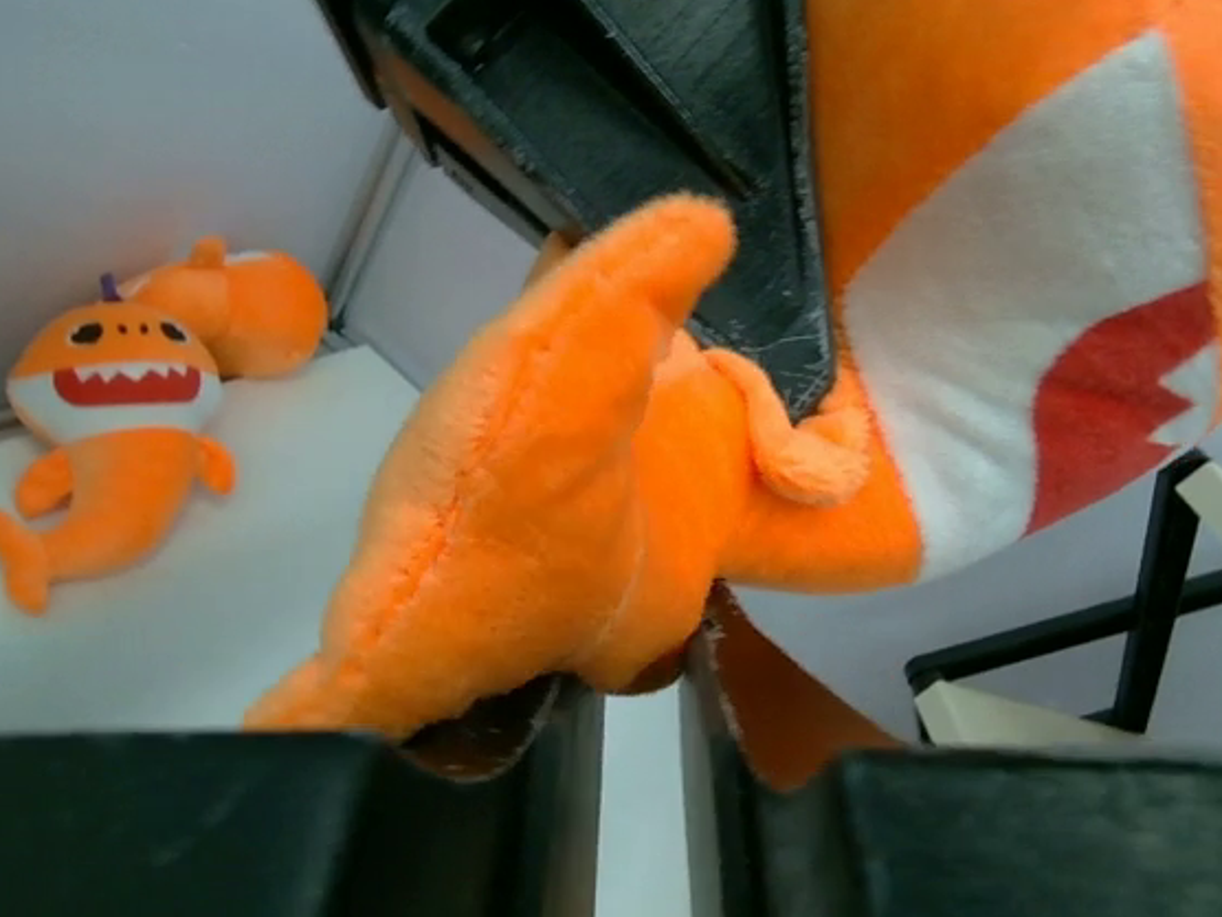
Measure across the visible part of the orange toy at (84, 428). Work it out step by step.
True size ≈ 16.3 cm
Opposite edges: (36, 339), (151, 551)
Size in pixels = sqrt((151 - 36)^2 + (551 - 339)^2) = 241 px
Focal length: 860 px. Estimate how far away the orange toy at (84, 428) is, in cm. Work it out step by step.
Distance = focal length * true size / size in pixels = 860 * 16.3 / 241 = 58.2 cm
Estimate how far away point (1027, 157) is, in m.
0.113
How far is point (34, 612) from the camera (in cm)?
49.8
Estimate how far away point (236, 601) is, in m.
0.578
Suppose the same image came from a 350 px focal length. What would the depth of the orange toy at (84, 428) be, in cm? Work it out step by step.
Distance = focal length * true size / size in pixels = 350 * 16.3 / 241 = 23.7 cm
